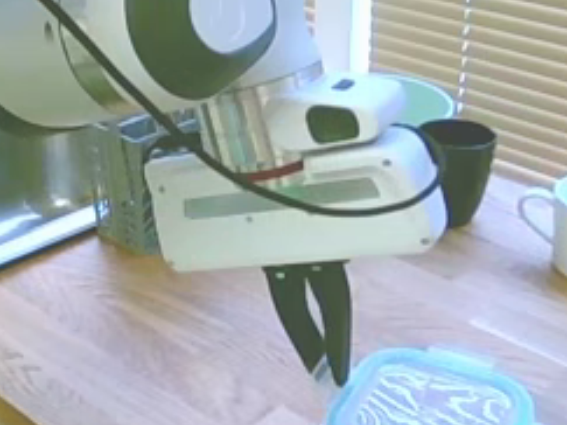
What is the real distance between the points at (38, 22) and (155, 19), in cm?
7.3
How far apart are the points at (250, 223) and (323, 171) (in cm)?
6.9
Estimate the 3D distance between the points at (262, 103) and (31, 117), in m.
0.13
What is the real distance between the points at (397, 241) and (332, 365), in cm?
11.6
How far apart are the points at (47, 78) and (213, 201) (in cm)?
16.2
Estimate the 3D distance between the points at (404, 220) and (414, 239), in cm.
1.3
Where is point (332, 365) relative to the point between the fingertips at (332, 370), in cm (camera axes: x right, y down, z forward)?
-0.1, -0.5, -1.5
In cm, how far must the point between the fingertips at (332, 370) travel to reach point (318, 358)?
1.9
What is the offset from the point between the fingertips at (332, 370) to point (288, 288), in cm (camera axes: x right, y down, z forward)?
-3.2, -5.9, -2.7
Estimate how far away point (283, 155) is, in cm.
55.8
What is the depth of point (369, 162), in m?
0.55
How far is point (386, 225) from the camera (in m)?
0.57
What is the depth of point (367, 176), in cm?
56.3
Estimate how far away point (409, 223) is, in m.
0.56
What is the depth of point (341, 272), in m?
0.62
